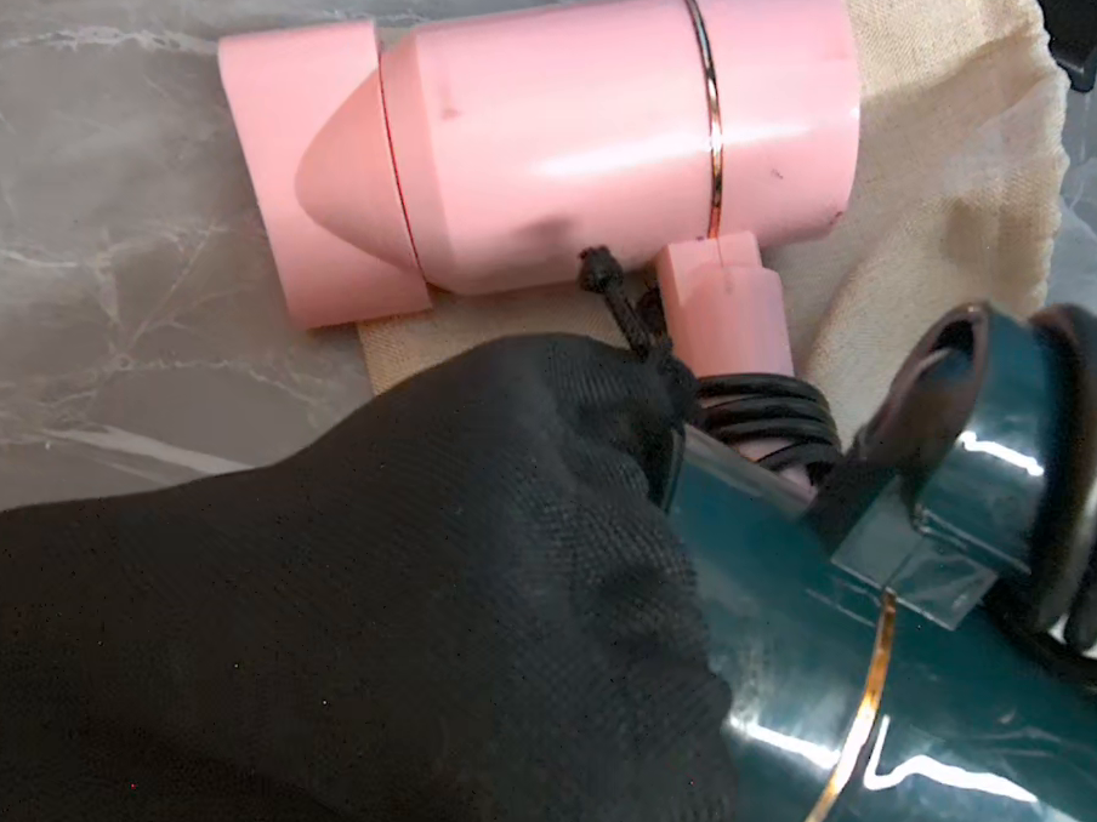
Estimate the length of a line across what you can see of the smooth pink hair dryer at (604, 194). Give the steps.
True size ≈ 15.4 cm
Opposite edges: (270, 232), (854, 167)
Apparent size = sqrt((854 - 270)^2 + (232 - 167)^2) = 588 px
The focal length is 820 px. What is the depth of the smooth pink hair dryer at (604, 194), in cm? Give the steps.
Depth = focal length * true size / apparent size = 820 * 15.4 / 588 = 21.5 cm
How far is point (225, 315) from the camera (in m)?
0.24
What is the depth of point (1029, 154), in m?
0.23
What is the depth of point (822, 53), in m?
0.20
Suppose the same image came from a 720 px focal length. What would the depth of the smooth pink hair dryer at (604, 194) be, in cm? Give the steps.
Depth = focal length * true size / apparent size = 720 * 15.4 / 588 = 18.9 cm
